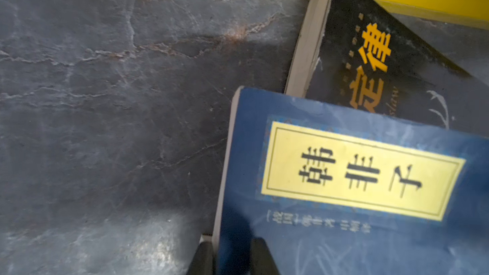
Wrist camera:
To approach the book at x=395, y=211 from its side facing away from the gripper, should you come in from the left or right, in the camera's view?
Right.
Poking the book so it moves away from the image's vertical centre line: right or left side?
Left.
